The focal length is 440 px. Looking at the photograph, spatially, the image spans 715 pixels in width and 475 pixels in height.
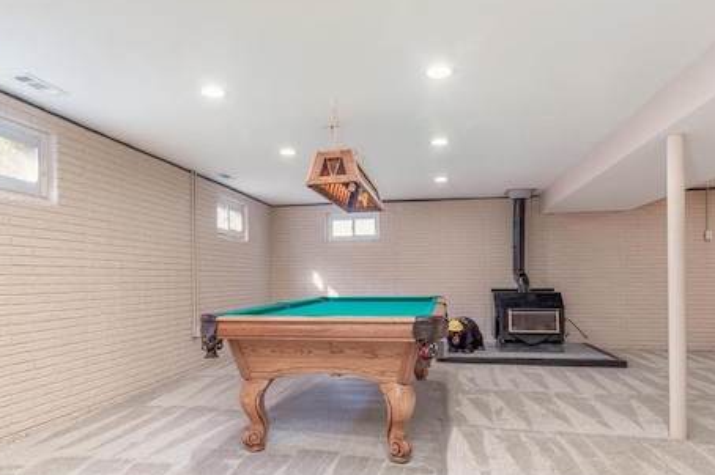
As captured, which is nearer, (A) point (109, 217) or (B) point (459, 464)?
(B) point (459, 464)

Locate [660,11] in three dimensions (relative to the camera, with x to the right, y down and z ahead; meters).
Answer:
(1.50, -1.10, 2.29)

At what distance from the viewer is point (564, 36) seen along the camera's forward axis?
2.52m

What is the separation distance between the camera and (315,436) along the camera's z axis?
3116 millimetres

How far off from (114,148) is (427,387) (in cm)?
388

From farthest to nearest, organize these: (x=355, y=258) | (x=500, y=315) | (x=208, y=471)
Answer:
(x=355, y=258) → (x=500, y=315) → (x=208, y=471)

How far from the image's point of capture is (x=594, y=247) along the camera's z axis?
6.98m

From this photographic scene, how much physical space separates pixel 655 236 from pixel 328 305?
5.45 meters

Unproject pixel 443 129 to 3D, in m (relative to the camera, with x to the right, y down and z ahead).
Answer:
(0.77, -0.95, 4.05)

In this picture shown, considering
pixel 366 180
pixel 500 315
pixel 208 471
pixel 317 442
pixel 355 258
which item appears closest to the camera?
pixel 208 471

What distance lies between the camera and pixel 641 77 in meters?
3.03

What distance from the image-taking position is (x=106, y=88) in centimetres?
311

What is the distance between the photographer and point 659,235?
6798 millimetres

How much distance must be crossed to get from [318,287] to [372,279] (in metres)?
0.97

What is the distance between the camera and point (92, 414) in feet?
11.8

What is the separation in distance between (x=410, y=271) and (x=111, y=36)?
571 cm

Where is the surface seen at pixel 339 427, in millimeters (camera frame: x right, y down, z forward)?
(-142, 1502, 3318)

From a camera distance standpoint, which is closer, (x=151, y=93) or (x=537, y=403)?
(x=151, y=93)

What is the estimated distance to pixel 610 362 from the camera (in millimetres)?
5329

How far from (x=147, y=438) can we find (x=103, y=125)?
8.60 ft

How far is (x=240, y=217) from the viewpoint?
6924mm

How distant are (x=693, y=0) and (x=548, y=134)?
6.68 ft

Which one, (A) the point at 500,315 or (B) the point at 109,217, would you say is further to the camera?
(A) the point at 500,315
